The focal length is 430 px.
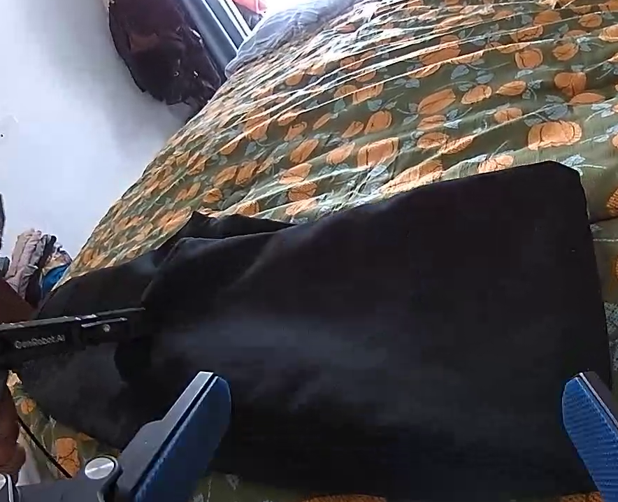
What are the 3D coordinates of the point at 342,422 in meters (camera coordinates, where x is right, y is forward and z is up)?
(0.014, 0.190, -0.080)

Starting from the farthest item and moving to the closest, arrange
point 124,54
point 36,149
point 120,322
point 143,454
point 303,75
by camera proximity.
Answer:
point 124,54
point 36,149
point 303,75
point 120,322
point 143,454

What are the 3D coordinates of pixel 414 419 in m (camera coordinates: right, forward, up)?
(0.044, 0.172, -0.073)

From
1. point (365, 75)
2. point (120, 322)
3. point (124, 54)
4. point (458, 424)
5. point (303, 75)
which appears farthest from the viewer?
point (124, 54)

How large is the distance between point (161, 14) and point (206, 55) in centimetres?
43.3

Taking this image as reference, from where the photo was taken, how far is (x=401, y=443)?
0.563ft

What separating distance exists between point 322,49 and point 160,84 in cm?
199.9

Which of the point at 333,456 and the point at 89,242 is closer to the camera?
the point at 333,456

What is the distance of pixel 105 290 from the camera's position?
50.8 cm

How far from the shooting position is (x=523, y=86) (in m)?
0.390

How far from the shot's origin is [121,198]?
1036mm

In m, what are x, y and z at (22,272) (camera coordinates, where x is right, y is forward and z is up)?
(-1.329, 1.654, -0.091)

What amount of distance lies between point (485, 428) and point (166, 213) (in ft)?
2.142

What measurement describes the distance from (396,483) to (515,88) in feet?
1.322

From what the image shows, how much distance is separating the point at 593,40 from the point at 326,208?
0.364m

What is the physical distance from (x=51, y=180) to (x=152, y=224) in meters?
1.816

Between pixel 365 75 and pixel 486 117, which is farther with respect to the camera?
pixel 365 75

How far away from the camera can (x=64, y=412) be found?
0.379m

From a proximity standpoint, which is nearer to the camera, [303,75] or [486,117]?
[486,117]

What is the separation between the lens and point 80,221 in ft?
7.238

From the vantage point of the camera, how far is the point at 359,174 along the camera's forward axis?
438mm

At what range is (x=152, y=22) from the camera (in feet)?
7.722

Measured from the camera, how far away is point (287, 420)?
0.685ft
